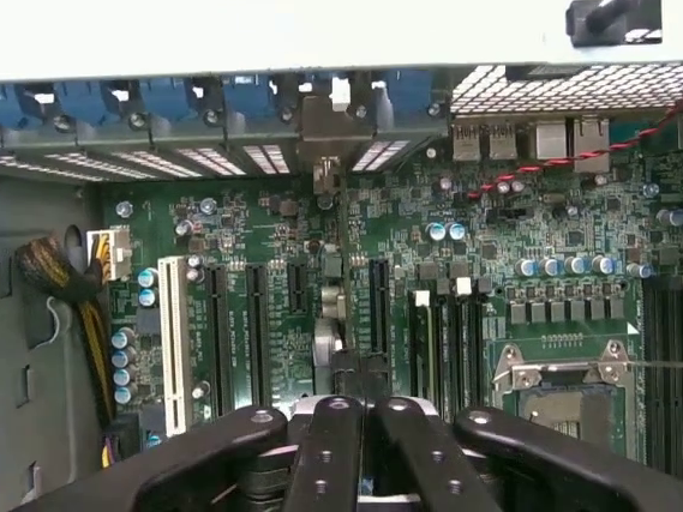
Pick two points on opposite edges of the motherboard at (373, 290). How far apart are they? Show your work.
Physical span ≈ 27.5 cm
Opposite edges: (112, 282), (644, 299)
Span in pixels = √((644 - 112)² + (299 - 282)²) = 532 px
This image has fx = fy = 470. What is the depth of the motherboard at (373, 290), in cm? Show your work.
Distance from the camera = focal length · physical span / span in pixels = 470 · 27.5 / 532 = 24.3 cm
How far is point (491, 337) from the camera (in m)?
0.24
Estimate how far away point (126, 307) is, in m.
0.24
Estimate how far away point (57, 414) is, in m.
0.20
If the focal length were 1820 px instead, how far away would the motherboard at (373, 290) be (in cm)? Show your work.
Distance from the camera = focal length · physical span / span in pixels = 1820 · 27.5 / 532 = 94.1 cm
